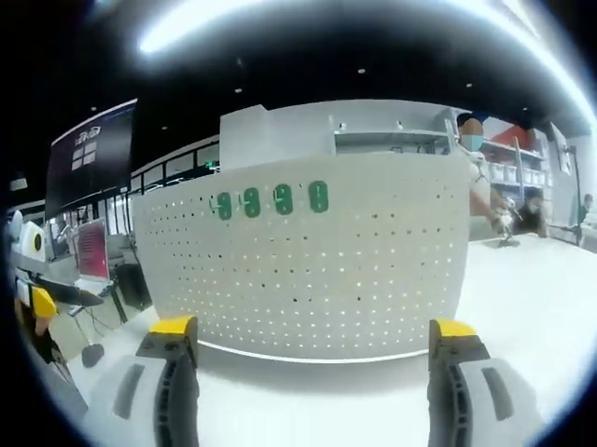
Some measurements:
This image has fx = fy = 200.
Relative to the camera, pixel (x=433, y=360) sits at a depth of 7 cm.
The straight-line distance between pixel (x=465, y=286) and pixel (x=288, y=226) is 61 cm.
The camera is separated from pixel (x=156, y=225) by 34 cm.
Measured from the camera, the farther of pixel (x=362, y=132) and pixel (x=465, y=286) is pixel (x=362, y=132).
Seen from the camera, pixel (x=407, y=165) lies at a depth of 25 cm.
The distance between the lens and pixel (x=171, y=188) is 31 cm.
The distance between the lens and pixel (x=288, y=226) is 29 cm.
